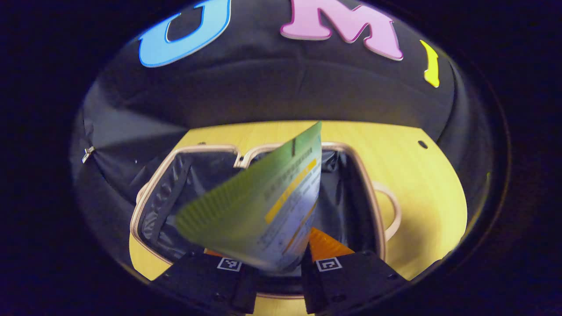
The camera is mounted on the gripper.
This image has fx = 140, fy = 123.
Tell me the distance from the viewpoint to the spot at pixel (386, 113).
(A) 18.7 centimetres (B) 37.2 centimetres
B
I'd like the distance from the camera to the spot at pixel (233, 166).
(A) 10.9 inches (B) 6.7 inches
A
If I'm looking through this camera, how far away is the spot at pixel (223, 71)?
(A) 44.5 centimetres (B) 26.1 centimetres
B
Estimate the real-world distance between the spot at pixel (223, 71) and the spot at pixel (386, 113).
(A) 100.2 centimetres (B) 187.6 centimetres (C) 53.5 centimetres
C
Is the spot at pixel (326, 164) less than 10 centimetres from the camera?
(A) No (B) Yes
A
